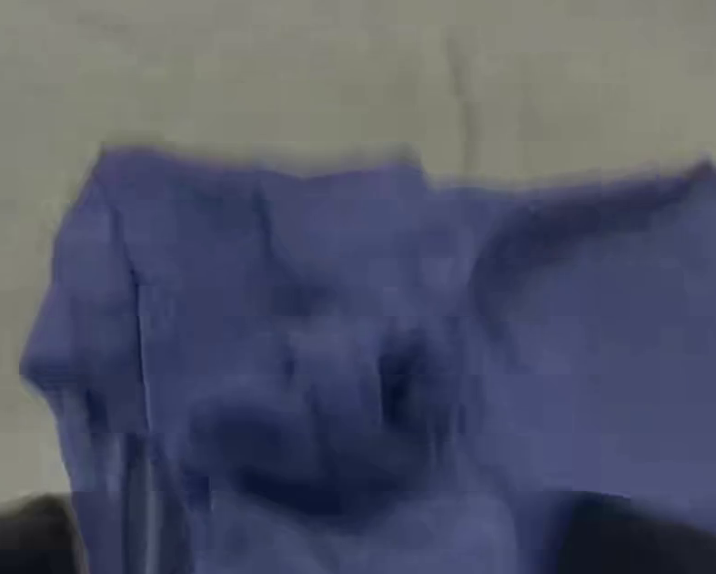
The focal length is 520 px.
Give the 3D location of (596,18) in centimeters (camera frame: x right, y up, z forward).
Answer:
(26.2, 28.1, 47.2)

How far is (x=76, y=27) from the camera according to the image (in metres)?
0.308

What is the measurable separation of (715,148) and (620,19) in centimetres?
20.0

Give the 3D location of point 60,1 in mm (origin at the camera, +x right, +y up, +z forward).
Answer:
(-230, 223, 319)

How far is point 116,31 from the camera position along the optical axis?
0.311 metres

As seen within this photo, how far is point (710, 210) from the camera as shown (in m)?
0.340

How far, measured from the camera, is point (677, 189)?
34.0cm

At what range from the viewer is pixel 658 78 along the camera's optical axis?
43.8 cm

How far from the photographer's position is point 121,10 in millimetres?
323

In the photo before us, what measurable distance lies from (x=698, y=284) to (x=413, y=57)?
254 millimetres

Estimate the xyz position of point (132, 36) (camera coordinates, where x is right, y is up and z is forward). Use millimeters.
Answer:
(-156, 175, 311)

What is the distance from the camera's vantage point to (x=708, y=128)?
416 mm

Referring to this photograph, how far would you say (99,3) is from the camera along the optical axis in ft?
1.060

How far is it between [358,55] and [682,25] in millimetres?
523

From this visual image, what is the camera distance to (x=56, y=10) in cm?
31.3
